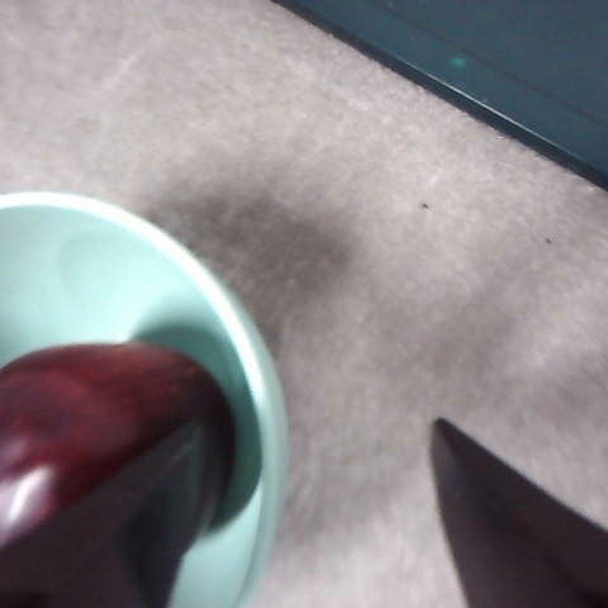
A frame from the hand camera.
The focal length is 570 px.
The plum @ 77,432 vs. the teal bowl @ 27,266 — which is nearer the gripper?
The plum.
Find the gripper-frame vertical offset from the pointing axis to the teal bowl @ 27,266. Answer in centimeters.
2.6 cm up.
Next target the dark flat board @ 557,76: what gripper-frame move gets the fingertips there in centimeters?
6.4 cm right, 7.3 cm up and 6.0 cm forward.
